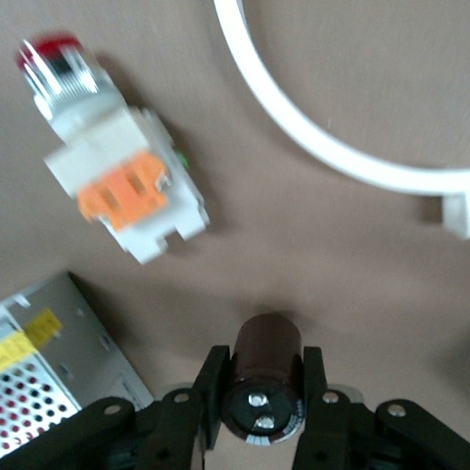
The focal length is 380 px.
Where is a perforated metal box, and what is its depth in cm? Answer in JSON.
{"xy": [42, 377], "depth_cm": 14.4}
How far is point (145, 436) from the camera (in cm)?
10.6
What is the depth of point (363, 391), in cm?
19.0
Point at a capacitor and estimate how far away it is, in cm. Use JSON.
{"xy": [264, 377], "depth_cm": 12.9}
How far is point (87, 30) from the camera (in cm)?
14.4
